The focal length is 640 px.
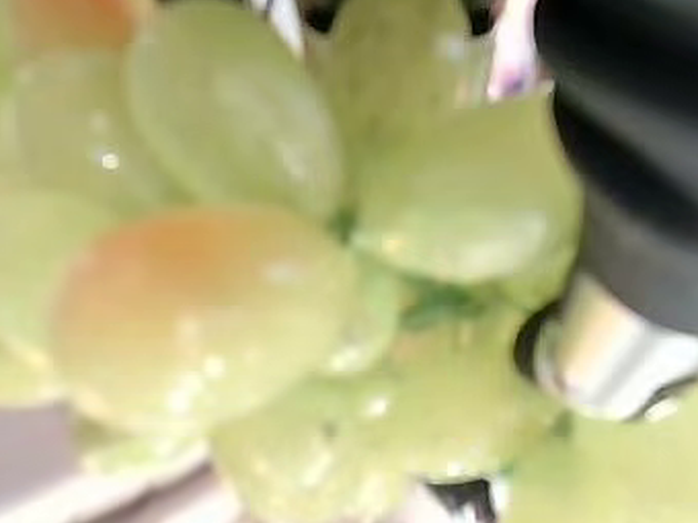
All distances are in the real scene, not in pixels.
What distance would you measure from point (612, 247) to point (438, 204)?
0.025 meters

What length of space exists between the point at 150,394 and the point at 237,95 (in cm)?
4.1

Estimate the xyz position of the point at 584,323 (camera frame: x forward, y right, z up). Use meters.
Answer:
(0.086, 0.032, -0.009)

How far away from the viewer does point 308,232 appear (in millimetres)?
79

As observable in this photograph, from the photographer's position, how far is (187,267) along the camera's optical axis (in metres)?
0.072

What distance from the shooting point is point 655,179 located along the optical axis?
0.055 metres

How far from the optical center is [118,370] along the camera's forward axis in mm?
68

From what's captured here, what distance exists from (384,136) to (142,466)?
0.073 metres

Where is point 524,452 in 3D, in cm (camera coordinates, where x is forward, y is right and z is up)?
(11.5, 3.3, -3.5)

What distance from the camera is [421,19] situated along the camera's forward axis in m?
0.107

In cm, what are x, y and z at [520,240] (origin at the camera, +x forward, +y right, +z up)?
(8.2, 2.2, 0.3)

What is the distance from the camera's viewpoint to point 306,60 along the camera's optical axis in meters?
0.106

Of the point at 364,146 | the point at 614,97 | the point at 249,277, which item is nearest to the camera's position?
the point at 614,97

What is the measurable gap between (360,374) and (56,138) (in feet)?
0.209

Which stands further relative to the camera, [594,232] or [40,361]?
[40,361]

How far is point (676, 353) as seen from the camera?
78mm

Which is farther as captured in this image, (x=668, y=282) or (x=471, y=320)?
(x=471, y=320)

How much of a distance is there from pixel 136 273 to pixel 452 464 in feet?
0.250

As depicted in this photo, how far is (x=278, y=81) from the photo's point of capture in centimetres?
8.7

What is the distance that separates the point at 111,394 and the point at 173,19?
0.156 feet

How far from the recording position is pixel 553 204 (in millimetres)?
79

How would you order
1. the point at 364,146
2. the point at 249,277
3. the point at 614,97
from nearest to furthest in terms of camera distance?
the point at 614,97
the point at 249,277
the point at 364,146

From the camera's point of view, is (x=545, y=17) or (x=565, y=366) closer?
(x=545, y=17)
